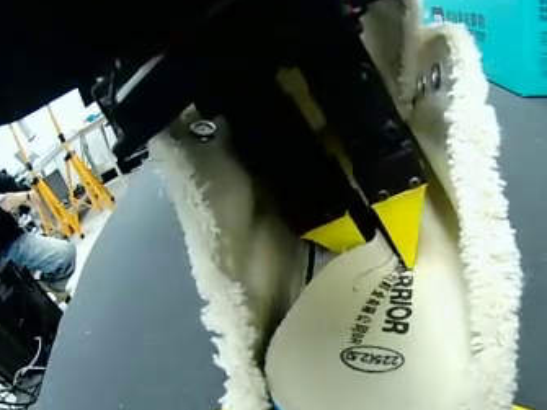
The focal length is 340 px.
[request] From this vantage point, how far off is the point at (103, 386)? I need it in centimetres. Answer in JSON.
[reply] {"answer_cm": 15.3}
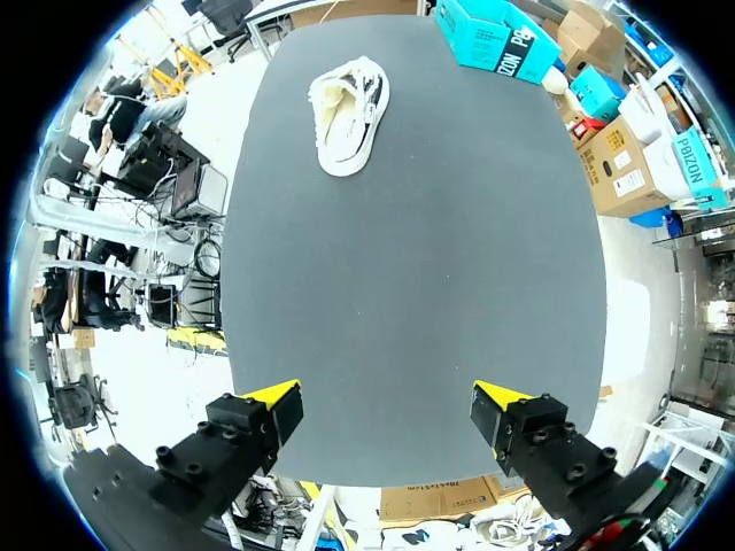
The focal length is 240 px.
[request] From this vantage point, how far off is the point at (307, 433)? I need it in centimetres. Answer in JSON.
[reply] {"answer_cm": 32.4}
